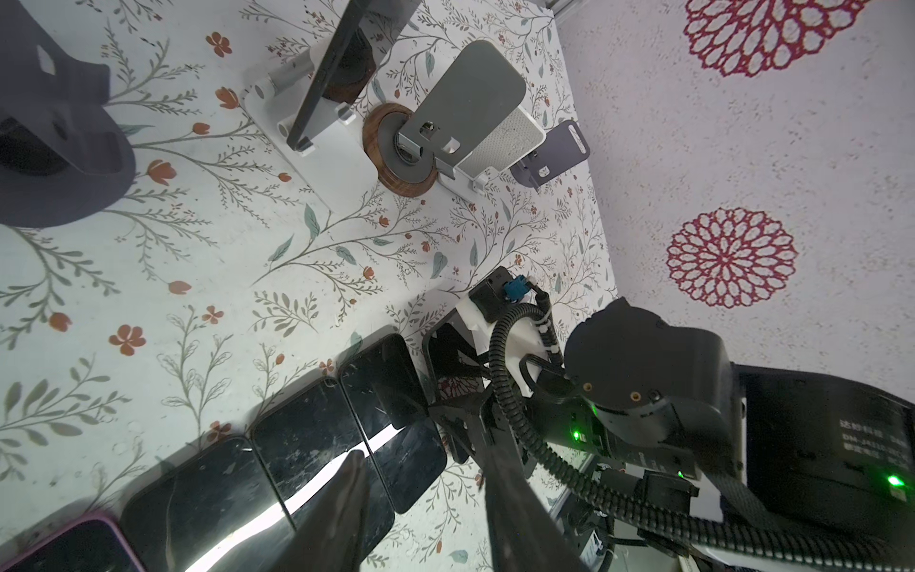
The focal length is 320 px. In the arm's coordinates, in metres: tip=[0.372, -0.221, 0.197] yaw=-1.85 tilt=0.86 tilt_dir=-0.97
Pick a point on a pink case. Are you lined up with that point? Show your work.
Pink case: pixel (60, 545)
Going straight down, the gripper lands at: (275, 388)
Offset right in the image ≈ -0.103 m
Offset up in the image ≈ -0.065 m
Image right, in the arm's axes = (cos(yaw), sin(yaw)) = (cos(-1.85), sin(-1.85)) = (-0.276, -0.961)
Image up, in the arm's axes = (-sin(yaw), cos(yaw)) = (0.961, -0.276)
Move = offset right × image right + offset up × image up = -0.103 × (-0.276, -0.961) + (-0.065) × (0.961, -0.276) = (-0.034, 0.117) m
New position = tip + move = (0.372, -0.221) + (-0.034, 0.117) = (0.338, -0.104) m
Length of the move = √((-0.034)² + 0.117²) = 0.122 m
Lined up (within 0.02 m)? 0.122 ≥ 0.02, so no
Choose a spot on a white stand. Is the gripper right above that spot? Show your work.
White stand: pixel (322, 168)
Going straight down, the gripper lands at: (275, 388)
Offset right in the image ≈ 0.024 m
Offset up in the image ≈ 0.174 m
Image right, in the arm's axes = (cos(yaw), sin(yaw)) = (cos(-1.85), sin(-1.85)) = (-0.276, -0.961)
Image up, in the arm's axes = (-sin(yaw), cos(yaw)) = (0.961, -0.276)
Move = offset right × image right + offset up × image up = 0.024 × (-0.276, -0.961) + 0.174 × (0.961, -0.276) = (0.161, -0.071) m
New position = tip + move = (0.372, -0.221) + (0.161, -0.071) = (0.533, -0.292) m
Length of the move = √(0.161² + (-0.071)²) = 0.176 m
Lined up (within 0.02 m)? 0.176 ≥ 0.02, so no
